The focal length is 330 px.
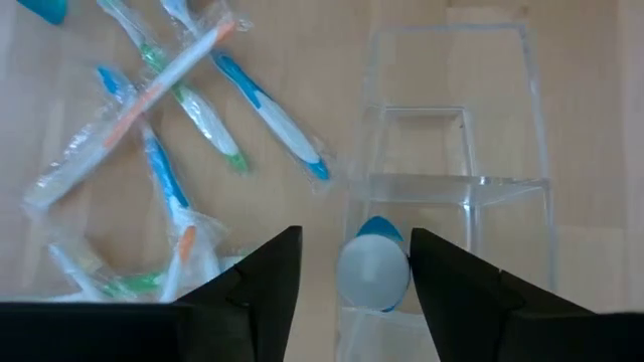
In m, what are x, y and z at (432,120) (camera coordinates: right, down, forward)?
(0.064, -0.039, 0.195)

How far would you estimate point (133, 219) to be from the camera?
21.7 cm

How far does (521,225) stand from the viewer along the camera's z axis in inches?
7.08

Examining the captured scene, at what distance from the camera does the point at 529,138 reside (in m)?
0.185

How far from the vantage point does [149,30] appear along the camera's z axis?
234 millimetres

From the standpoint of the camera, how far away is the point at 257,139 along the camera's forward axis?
0.691ft

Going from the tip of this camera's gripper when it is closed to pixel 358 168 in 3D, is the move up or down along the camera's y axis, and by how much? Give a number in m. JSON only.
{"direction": "up", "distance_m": 0.029}

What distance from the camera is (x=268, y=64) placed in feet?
0.711

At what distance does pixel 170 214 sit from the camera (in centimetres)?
20.8

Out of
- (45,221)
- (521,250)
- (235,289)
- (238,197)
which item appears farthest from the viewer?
(45,221)

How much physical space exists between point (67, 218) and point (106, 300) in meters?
0.067

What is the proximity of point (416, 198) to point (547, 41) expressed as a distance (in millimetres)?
122

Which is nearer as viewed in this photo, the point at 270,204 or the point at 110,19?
the point at 270,204

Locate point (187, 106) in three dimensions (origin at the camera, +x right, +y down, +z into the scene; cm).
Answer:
(-9.2, -5.3, 21.7)

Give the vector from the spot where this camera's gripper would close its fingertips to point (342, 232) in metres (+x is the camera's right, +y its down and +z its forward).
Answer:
(0.000, 0.010, 0.085)

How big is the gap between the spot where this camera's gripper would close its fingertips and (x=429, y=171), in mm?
100

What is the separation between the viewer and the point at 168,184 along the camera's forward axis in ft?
0.666

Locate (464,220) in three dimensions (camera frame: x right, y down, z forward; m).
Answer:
(0.079, 0.021, 0.185)

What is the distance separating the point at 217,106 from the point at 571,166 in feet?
0.710

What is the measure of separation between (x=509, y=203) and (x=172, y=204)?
0.199 m

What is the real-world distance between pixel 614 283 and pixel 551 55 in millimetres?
130

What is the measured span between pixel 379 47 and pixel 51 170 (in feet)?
0.807

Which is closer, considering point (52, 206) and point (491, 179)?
point (491, 179)

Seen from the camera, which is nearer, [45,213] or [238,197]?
[238,197]

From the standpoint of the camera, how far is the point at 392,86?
0.202m

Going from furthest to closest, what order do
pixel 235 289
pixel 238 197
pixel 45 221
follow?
pixel 45 221
pixel 238 197
pixel 235 289

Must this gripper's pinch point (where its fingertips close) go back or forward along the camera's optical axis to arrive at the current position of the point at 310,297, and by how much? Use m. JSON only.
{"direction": "forward", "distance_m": 0.083}
